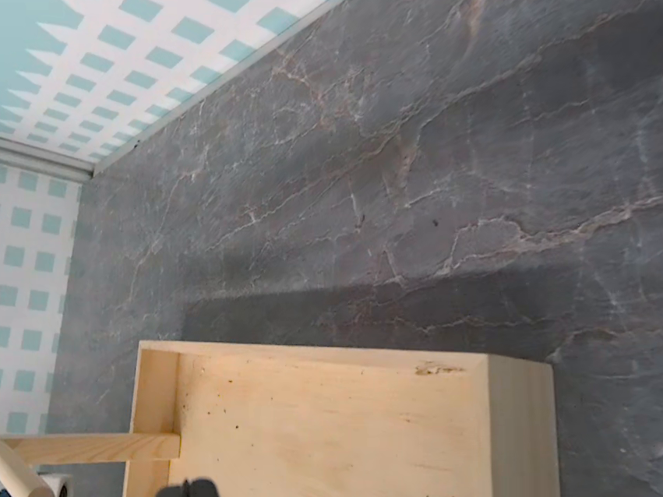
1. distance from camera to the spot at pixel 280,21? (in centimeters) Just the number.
43.4
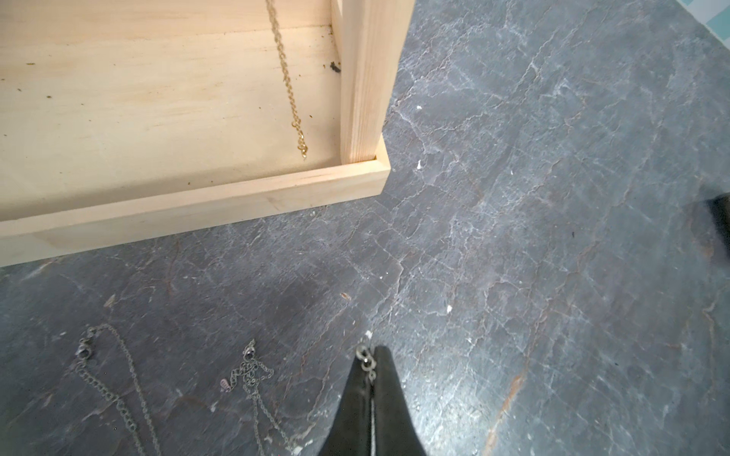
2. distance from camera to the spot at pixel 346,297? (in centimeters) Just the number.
15.6
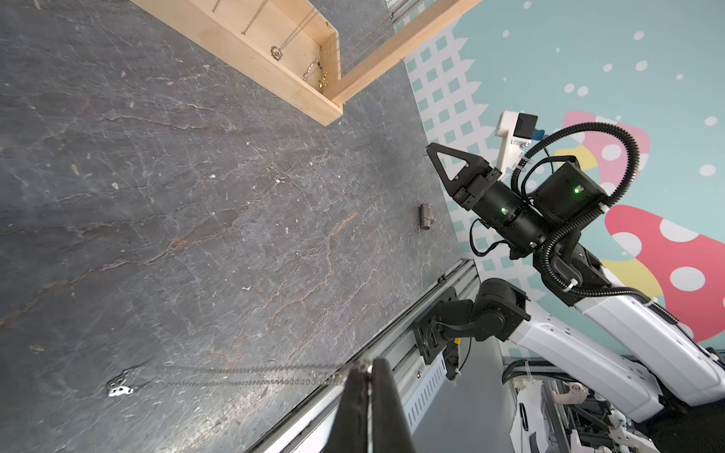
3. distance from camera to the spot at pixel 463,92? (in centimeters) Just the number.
75.3
